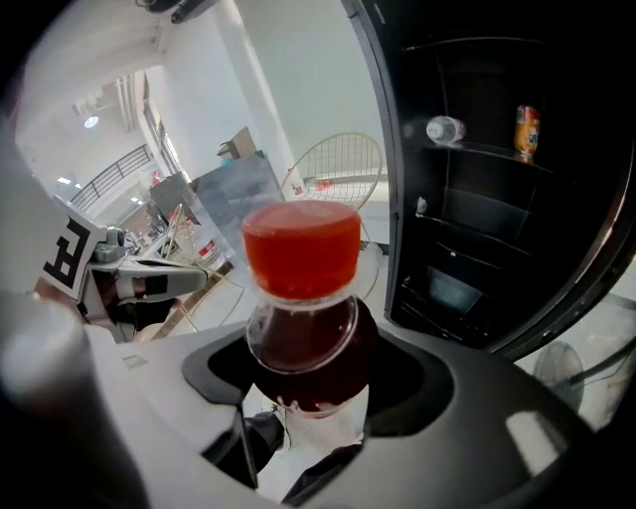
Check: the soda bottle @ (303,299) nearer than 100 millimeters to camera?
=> yes
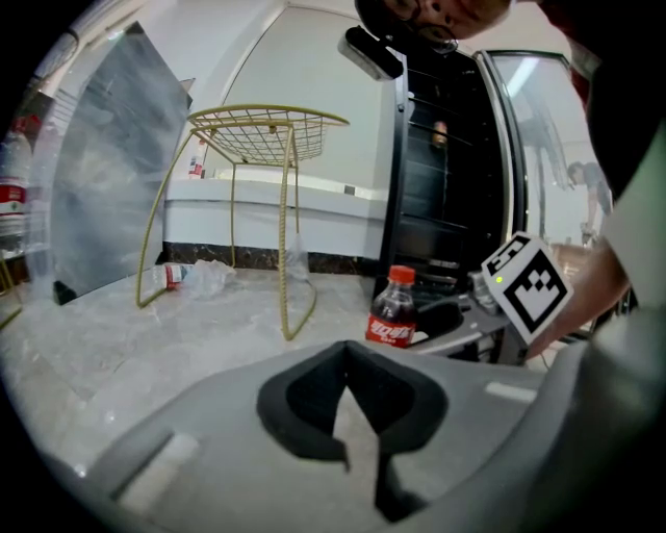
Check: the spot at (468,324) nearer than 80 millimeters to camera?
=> no
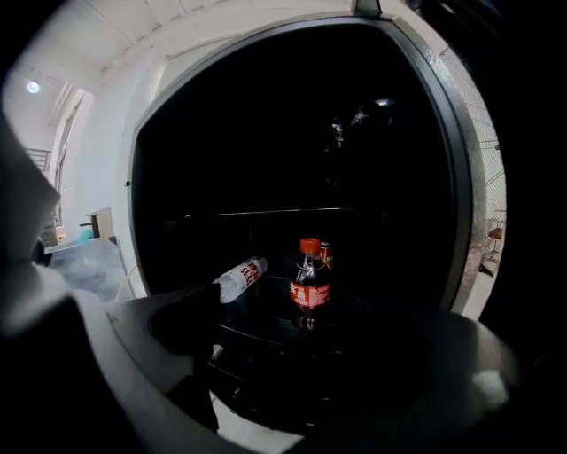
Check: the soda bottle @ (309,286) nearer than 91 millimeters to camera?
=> no
